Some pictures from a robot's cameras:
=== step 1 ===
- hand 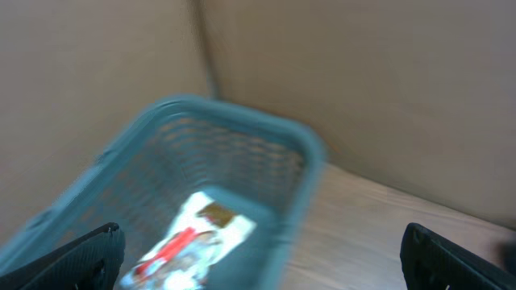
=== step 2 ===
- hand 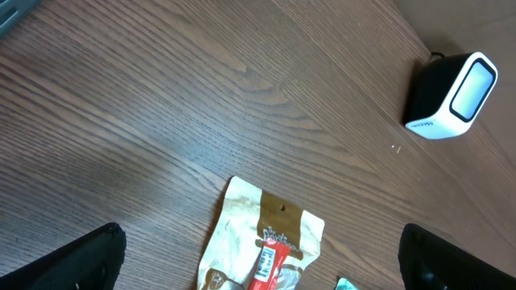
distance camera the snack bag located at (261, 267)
The camera is 27.0 centimetres from the snack bag located at (261, 267).
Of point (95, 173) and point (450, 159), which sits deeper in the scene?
Probably point (450, 159).
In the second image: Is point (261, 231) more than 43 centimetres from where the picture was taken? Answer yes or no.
No
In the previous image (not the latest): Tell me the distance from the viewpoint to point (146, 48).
The depth is 49.4 centimetres.
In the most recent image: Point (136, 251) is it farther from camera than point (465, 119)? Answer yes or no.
No
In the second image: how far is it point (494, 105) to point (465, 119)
Close to 18.4 centimetres.
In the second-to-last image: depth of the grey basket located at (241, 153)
Approximately 48.2 centimetres.
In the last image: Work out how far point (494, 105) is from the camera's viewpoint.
About 50.4 centimetres from the camera.
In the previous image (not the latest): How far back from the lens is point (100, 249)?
About 7.4 centimetres.
